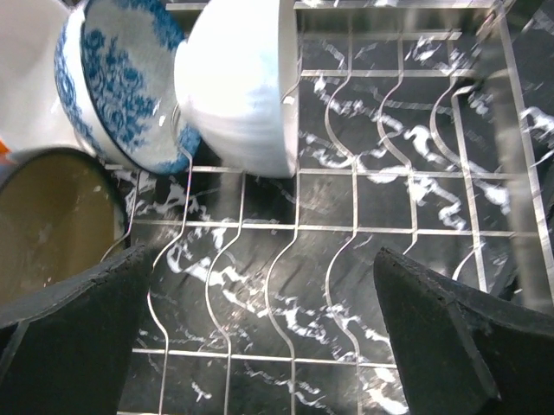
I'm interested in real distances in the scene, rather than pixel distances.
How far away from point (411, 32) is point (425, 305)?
330 millimetres

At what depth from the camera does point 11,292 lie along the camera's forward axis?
0.166 meters

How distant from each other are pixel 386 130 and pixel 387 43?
9.6 cm

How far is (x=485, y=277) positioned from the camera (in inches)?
10.82

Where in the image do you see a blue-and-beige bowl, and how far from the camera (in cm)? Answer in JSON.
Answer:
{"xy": [29, 233], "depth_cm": 18.4}

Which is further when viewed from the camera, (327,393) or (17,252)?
(327,393)

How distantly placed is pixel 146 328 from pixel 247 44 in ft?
0.688

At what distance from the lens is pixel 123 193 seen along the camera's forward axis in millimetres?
314

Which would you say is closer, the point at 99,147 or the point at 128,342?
the point at 128,342

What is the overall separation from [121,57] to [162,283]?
0.166m

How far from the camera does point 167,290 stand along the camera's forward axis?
283 mm

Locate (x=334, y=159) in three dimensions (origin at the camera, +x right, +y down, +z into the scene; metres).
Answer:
(0.048, -0.040, 0.315)

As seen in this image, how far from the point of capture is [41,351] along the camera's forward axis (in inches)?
2.97

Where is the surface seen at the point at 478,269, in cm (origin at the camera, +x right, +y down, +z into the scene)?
(14.8, 4.6, 27.7)

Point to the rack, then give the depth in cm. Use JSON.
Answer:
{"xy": [358, 181], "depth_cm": 30.7}

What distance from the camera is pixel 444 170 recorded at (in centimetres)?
30.7

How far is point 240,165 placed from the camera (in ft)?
0.759

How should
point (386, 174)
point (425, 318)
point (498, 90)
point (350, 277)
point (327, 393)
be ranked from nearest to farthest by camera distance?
point (425, 318)
point (327, 393)
point (350, 277)
point (386, 174)
point (498, 90)

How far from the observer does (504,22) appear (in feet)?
1.161
